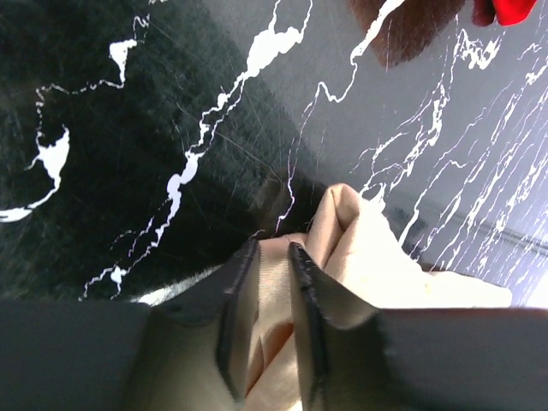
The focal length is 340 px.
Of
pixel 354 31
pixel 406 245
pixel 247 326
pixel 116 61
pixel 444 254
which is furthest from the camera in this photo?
pixel 444 254

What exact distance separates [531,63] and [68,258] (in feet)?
1.213

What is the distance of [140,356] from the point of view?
3.5 cm

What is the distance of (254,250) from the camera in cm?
13.2

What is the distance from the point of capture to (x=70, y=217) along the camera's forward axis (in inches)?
3.94

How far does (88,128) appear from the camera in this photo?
0.095 meters

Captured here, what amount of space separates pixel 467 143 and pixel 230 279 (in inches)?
9.62

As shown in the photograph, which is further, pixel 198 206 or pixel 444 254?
pixel 444 254

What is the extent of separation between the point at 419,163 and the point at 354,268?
0.111 metres

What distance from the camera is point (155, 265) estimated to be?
4.89 inches

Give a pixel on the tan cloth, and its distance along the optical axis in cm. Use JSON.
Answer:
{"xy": [368, 249], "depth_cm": 15.8}

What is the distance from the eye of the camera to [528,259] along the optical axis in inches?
24.56

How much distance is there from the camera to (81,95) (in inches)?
3.57

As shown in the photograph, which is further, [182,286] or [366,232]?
[366,232]

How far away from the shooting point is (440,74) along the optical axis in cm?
20.2

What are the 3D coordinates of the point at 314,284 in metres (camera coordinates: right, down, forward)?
(0.011, 0.022, 0.095)

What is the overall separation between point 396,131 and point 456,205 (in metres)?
0.143

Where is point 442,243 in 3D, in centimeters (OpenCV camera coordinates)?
(15.4, 3.2, 30.6)
